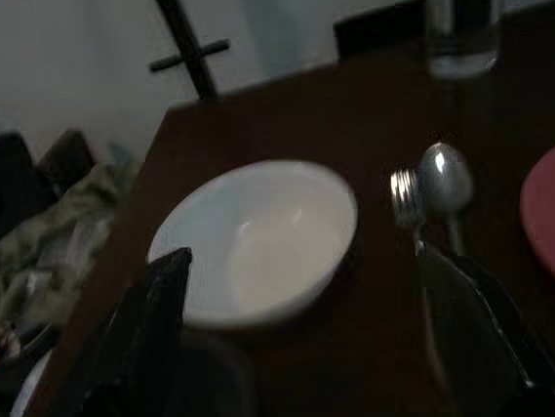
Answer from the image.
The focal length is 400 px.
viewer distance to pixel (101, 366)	6.4 centimeters
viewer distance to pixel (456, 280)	8.8 centimeters
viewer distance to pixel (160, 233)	32.5 centimeters
